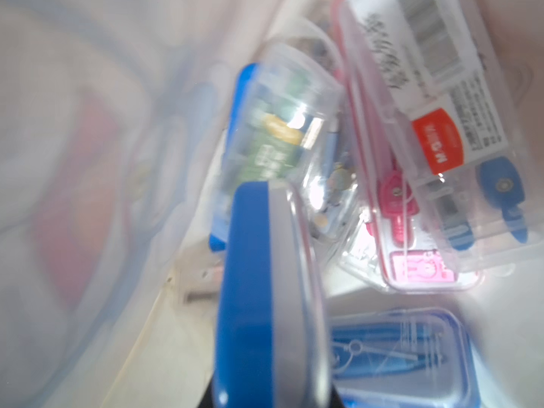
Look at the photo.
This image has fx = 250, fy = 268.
Of the two, the spot at [351, 211] and the spot at [400, 383], the farther is the spot at [351, 211].
The spot at [448, 302] appears at a camera distance of 158 millimeters.
The distance separating the spot at [283, 120] and the spot at [351, 211] is roughly 72 millimeters.
Relative to the camera, the spot at [509, 387] sits at a depth of 148 millimeters.
In this image, the depth of the spot at [283, 120] is roughly 151 millimeters.
In the real scene, the spot at [533, 374] and the spot at [448, 302] are separated by 44 millimeters, point to point.
In the real scene, the spot at [356, 129] and the spot at [400, 383] are separated by 128 millimeters, point to point.
The spot at [356, 129] sits 145 millimeters from the camera.
